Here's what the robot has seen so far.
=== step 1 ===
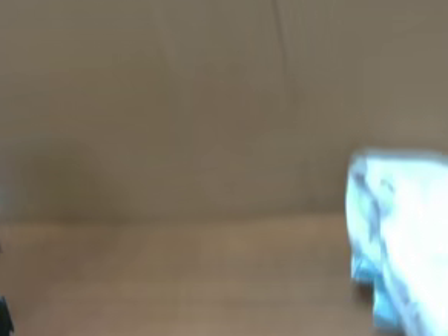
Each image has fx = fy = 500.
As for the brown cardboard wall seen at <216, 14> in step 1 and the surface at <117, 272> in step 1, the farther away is the surface at <117, 272> in step 1.
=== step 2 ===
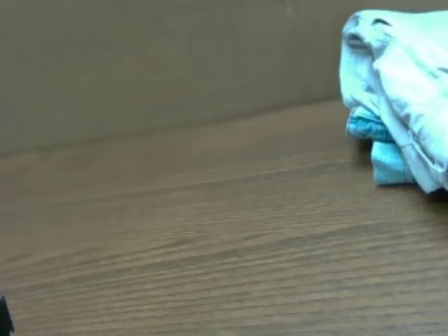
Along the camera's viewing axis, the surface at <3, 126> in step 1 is 76 cm out.
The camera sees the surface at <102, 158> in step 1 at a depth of 76 cm.
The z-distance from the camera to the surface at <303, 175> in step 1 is 70 cm.
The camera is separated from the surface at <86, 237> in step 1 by 82 cm.
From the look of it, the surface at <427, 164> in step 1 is 60 cm from the camera.
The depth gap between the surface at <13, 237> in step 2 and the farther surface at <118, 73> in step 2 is 10 cm.
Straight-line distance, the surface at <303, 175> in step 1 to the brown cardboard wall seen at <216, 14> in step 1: 26 cm.
